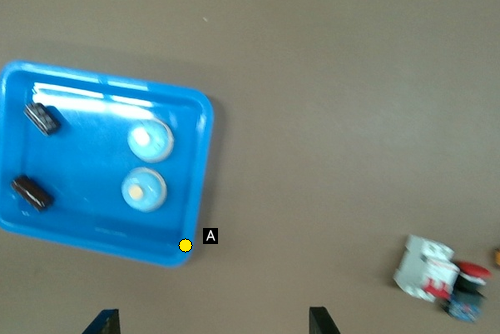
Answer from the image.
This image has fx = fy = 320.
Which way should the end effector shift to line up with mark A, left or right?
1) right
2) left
2) left
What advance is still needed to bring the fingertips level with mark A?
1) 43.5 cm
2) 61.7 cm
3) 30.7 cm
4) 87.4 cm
3) 30.7 cm
